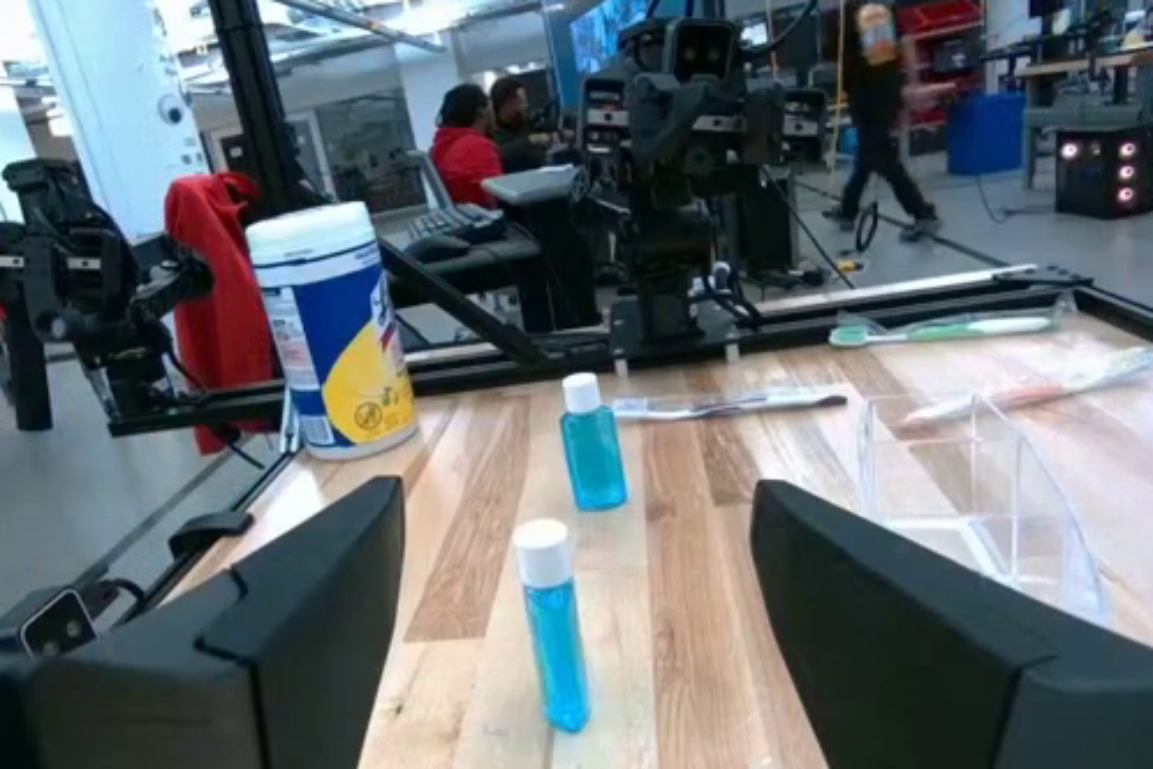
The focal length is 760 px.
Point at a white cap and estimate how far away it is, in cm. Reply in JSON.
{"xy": [540, 538], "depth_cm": 31.2}
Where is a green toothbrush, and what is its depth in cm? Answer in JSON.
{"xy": [848, 334], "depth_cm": 70.5}
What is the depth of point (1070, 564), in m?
0.367
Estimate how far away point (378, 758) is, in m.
0.335
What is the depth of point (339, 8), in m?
5.004
